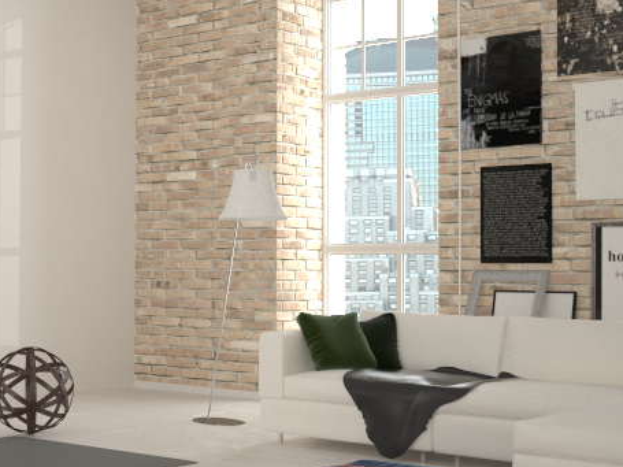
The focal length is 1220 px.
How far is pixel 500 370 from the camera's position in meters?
7.37

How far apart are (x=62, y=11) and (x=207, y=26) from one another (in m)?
1.25

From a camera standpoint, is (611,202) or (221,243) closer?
(611,202)

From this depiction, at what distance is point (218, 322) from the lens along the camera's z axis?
10295 mm

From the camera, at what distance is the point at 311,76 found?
1042 cm

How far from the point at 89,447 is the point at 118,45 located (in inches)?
188

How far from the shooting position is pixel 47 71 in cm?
1000

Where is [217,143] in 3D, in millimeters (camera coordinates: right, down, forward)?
(-798, -764, 10355)

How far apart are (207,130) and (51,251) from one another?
1.68m

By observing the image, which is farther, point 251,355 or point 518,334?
point 251,355

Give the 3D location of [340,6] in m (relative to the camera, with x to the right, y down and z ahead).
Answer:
(0.23, -1.93, 10.54)

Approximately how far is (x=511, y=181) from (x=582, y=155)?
0.52 meters

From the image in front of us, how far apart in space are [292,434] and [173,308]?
3.51m

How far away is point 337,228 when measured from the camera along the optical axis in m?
10.5

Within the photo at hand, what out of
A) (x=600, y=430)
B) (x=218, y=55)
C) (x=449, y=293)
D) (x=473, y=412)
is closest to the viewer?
(x=600, y=430)

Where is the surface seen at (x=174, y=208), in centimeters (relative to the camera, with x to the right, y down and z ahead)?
(-119, -21, 1060)

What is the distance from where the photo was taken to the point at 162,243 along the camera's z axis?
10.7m

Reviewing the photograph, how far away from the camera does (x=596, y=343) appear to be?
709 cm

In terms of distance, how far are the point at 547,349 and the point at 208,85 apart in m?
4.31

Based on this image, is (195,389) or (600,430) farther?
(195,389)

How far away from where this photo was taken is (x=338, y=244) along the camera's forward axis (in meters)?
10.5

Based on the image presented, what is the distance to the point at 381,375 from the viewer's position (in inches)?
278

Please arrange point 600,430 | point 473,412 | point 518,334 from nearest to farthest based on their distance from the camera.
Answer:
point 600,430, point 473,412, point 518,334
